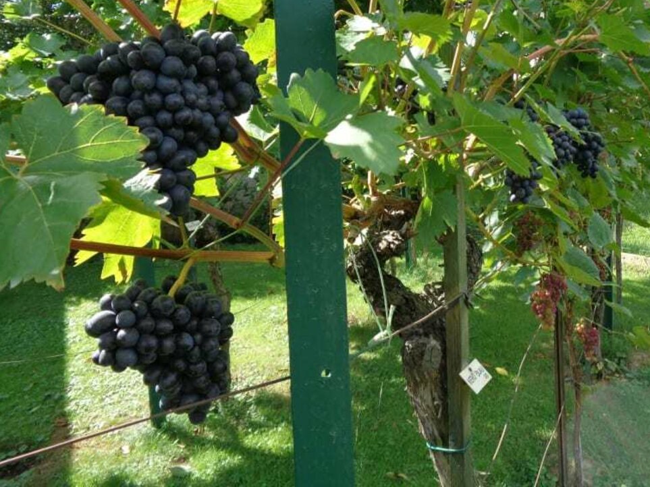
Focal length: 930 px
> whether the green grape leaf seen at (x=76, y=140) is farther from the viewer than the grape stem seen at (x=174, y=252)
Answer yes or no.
no
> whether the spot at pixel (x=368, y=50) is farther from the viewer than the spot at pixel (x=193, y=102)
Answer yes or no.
yes
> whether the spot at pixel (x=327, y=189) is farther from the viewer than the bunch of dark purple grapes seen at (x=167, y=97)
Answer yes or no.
yes
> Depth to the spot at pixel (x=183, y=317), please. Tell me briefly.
894 mm.
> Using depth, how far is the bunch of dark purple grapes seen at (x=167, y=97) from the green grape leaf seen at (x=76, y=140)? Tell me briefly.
approx 84 mm
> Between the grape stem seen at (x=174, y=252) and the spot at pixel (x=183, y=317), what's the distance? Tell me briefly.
76 mm or so.
